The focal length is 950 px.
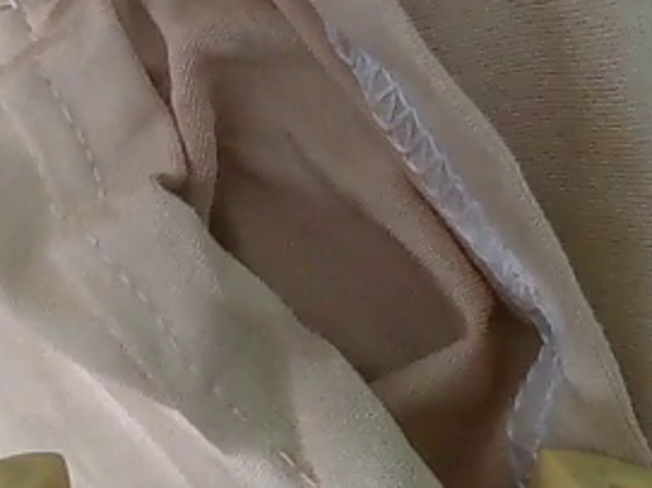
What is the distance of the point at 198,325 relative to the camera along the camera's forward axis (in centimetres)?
9.9

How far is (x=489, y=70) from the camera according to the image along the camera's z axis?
4.04 inches

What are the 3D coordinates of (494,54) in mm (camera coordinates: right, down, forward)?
(18, -21, 102)

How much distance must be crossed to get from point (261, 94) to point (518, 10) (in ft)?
0.095

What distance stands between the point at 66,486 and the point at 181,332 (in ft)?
0.061

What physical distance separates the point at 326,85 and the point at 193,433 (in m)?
0.041

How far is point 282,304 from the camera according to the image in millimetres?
103

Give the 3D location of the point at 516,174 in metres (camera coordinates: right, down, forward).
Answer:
(0.019, -0.007, 0.094)

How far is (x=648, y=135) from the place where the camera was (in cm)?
10.0

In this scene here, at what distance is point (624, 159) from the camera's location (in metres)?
0.102

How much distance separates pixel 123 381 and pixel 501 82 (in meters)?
0.052

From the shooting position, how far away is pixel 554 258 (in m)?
0.095

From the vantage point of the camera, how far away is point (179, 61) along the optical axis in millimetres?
102

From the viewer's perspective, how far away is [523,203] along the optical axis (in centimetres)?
9.4

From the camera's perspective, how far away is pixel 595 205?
10.5 centimetres

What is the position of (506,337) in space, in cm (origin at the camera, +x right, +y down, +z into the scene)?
(1.9, 1.0, 10.2)
